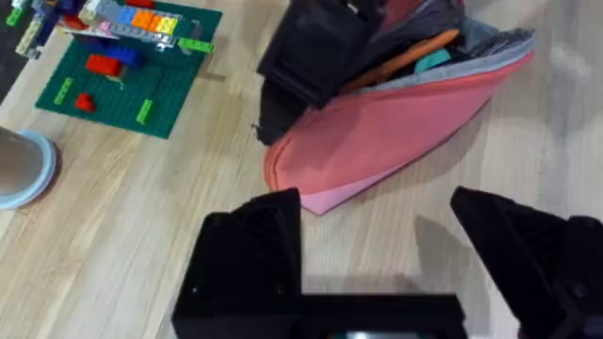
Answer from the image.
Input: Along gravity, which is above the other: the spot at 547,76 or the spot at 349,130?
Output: the spot at 349,130
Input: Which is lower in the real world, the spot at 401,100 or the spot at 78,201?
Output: the spot at 78,201
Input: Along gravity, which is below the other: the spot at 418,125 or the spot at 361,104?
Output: the spot at 418,125
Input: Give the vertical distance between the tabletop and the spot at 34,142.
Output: about 1.8 cm
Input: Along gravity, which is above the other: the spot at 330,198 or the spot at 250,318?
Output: the spot at 250,318
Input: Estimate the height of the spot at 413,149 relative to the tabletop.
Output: about 4.0 cm
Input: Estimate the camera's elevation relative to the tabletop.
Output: about 29.6 cm
